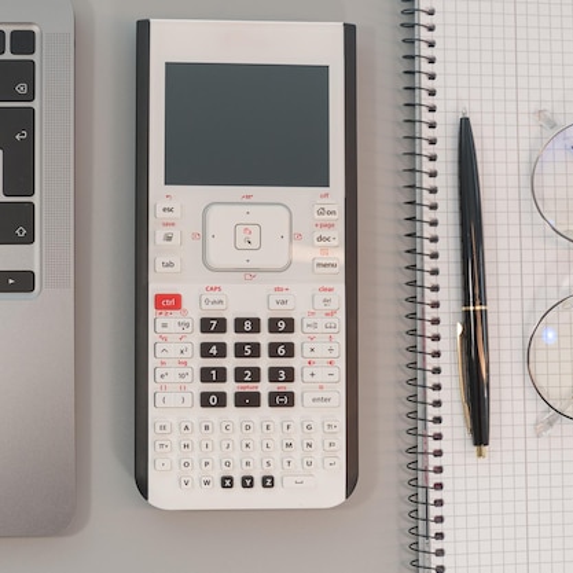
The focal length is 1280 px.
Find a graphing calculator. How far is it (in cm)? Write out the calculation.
Location: (248, 263)
Edge pixels: (243, 506), (248, 24)
Size in the image = sqrt((248 - 243)^2 + (506 - 24)^2) = 482 px
True size ≈ 18.7 cm
Distance from the camera = focal length * true size / size in the image = 1280 * 18.7 / 482 = 49.7 cm
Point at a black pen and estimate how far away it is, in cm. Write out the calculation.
Location: (473, 294)
Edge pixels: (465, 116), (478, 456)
Size in the image = sqrt((478 - 465)^2 + (456 - 116)^2) = 340 px
True size ≈ 13.4 cm
Distance from the camera = focal length * true size / size in the image = 1280 * 13.4 / 340 = 50.4 cm
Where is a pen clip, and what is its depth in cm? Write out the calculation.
Location: (462, 377)
Edge pixels: (456, 323), (469, 434)
Size in the image = sqrt((469 - 456)^2 + (434 - 323)^2) = 112 px
True size ≈ 4.4 cm
Distance from the camera = focal length * true size / size in the image = 1280 * 4.4 / 112 = 50.3 cm
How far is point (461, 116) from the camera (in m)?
0.511
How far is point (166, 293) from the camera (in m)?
0.491
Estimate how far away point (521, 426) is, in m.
0.506
